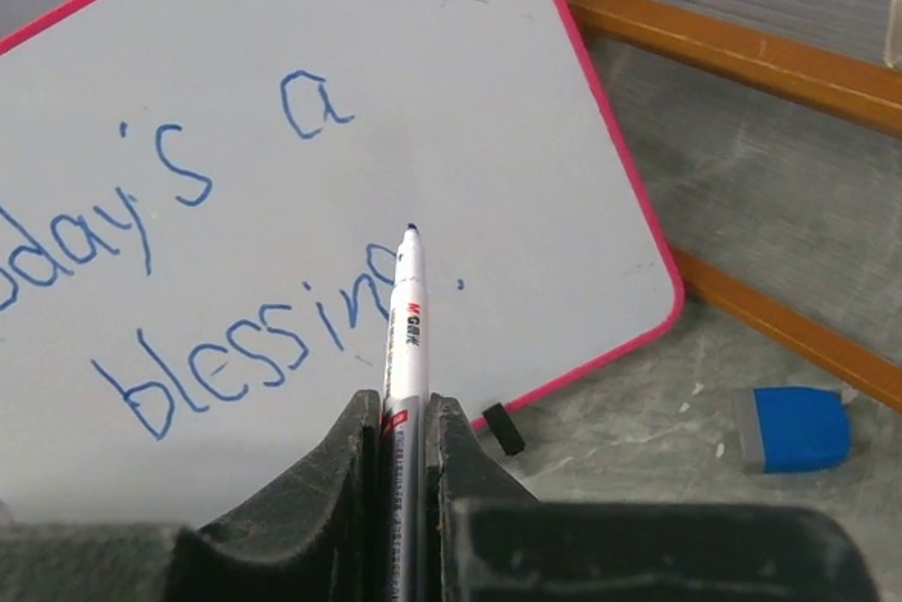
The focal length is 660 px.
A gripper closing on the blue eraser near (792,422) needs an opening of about 53 mm.
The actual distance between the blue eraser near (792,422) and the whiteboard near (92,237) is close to 383 mm.
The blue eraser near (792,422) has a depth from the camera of 346 mm.
